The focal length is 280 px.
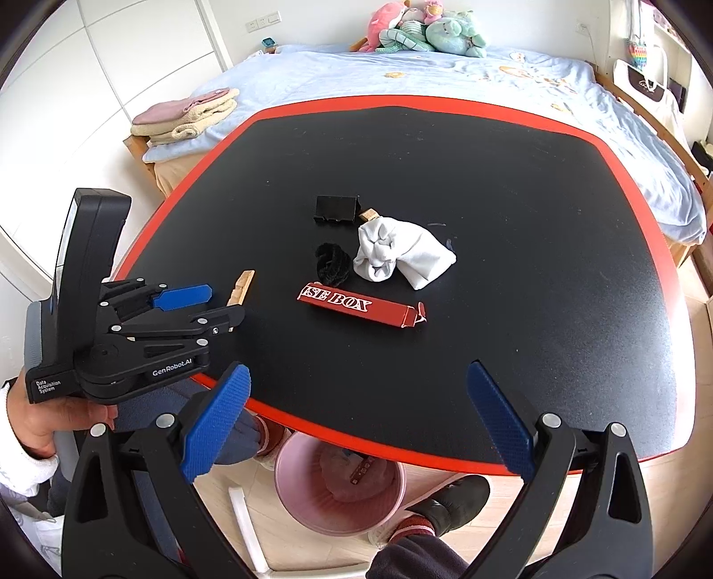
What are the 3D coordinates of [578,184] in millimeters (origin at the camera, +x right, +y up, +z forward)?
(267, 125, 230)

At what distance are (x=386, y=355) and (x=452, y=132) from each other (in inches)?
12.22

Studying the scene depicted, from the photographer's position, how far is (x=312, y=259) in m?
0.231

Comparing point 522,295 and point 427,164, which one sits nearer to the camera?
point 522,295

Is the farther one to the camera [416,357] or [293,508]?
[293,508]

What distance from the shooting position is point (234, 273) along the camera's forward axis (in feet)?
0.786

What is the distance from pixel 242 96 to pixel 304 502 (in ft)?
3.795

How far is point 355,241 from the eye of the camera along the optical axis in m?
0.233

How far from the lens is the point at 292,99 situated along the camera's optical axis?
2.209 ft

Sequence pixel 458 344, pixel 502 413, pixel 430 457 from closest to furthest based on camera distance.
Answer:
pixel 502 413 < pixel 430 457 < pixel 458 344

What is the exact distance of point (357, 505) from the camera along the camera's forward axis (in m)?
0.427

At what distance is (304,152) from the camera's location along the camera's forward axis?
33.3 centimetres

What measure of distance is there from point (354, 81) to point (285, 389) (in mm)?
872

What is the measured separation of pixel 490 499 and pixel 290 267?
0.631m

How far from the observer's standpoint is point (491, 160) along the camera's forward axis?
0.882ft

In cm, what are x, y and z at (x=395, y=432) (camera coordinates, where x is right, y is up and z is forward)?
(2.4, -8.7, 14.9)

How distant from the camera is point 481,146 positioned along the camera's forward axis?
28.6 cm

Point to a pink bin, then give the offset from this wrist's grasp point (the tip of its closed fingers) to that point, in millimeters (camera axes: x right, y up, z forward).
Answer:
[341, 483], offset (-33, -384, 354)
